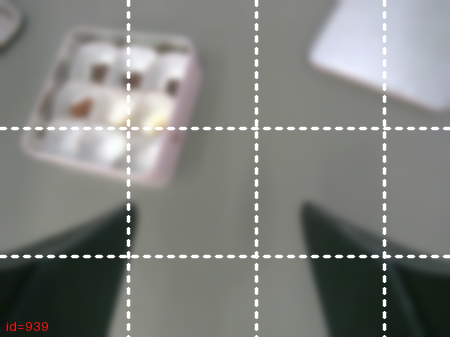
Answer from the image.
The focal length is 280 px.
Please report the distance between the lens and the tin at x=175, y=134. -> About 33.1 centimeters.
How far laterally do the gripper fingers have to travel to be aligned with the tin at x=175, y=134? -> For the tin at x=175, y=134: 5.5 centimeters left.
